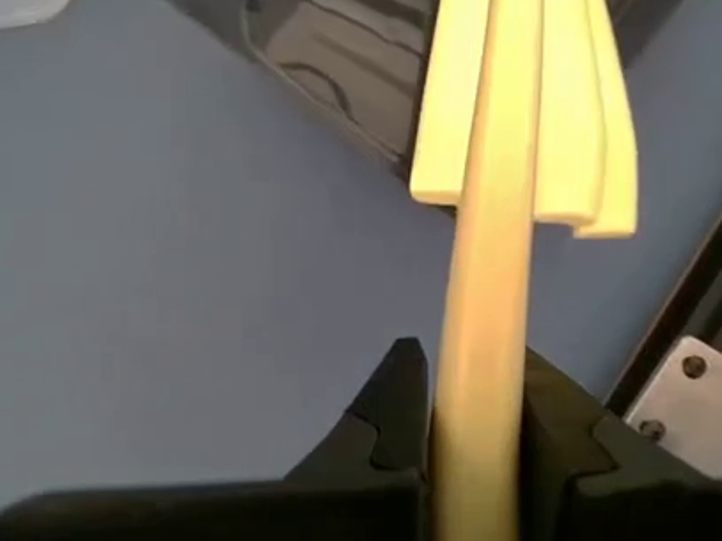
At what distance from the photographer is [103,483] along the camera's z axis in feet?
0.83

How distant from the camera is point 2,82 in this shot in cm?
23.8

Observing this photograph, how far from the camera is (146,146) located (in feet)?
0.78

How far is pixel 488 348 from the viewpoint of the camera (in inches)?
2.98

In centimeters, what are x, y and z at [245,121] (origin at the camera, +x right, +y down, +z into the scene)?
(-4.5, -5.9, 23.3)

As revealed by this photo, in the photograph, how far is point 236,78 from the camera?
0.759 ft

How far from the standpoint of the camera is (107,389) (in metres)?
0.25

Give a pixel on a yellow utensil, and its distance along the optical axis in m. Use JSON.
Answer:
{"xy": [492, 169], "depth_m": 0.084}

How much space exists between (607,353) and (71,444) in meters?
0.23

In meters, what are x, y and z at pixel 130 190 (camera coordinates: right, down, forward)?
(-0.092, -0.032, 0.239)

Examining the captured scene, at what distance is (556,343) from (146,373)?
171 millimetres

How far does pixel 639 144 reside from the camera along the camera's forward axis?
0.22 m

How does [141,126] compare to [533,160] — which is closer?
[533,160]

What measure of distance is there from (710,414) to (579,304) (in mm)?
67

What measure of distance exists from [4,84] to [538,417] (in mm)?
250

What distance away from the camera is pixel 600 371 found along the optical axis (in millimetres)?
233

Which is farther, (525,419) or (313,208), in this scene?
(313,208)
